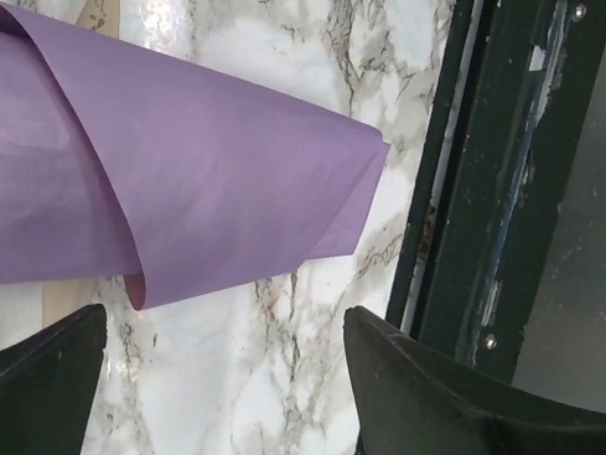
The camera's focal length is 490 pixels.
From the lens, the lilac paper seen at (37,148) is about 0.134 m away.
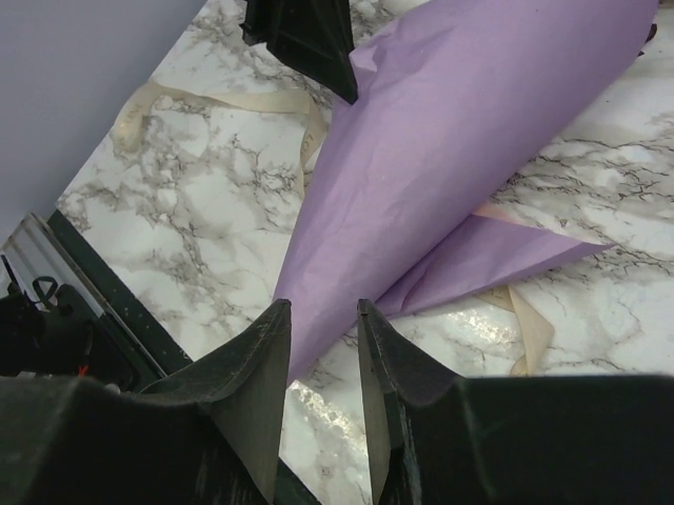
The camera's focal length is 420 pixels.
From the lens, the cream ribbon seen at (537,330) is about 0.285 m away.
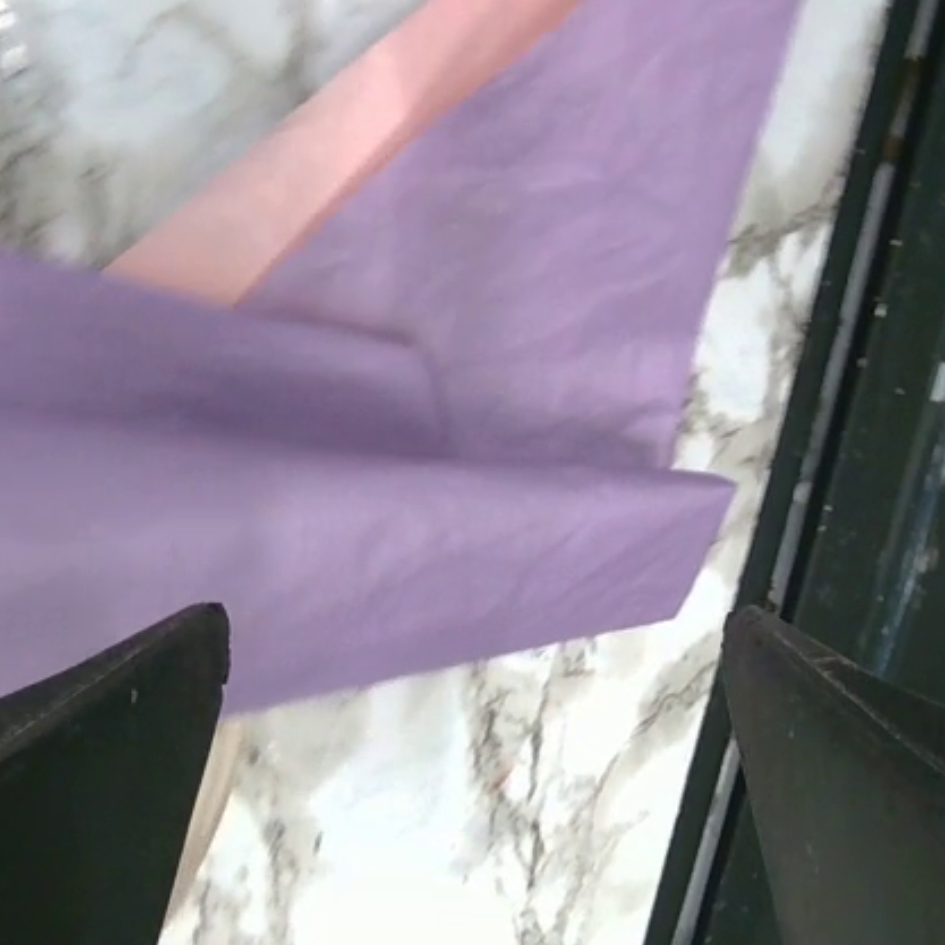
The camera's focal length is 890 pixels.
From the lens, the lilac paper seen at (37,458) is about 0.184 m away.
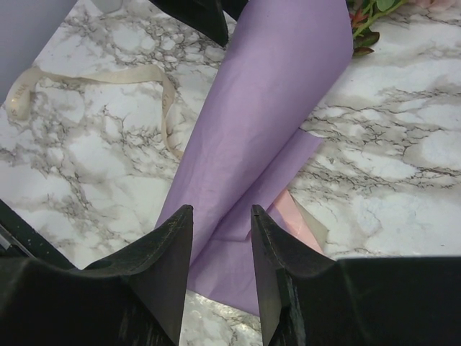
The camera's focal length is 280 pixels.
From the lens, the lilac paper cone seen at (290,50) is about 0.280 m away.
